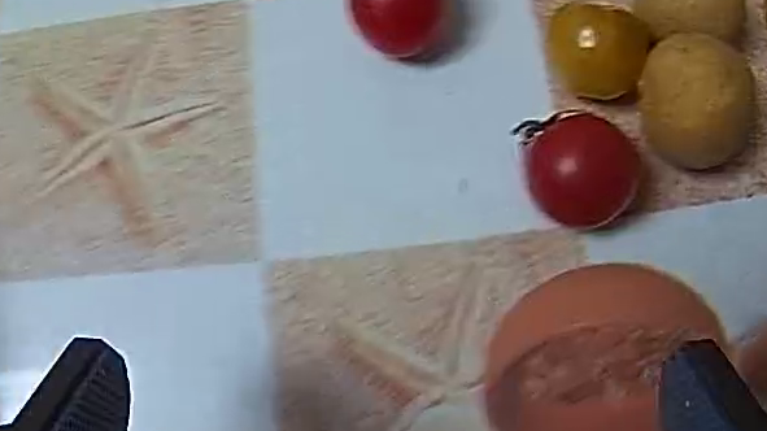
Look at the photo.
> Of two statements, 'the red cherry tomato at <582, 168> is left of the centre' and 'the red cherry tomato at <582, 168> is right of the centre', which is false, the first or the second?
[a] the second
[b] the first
b
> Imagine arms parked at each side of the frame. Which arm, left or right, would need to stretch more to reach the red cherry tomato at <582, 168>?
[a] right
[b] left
b
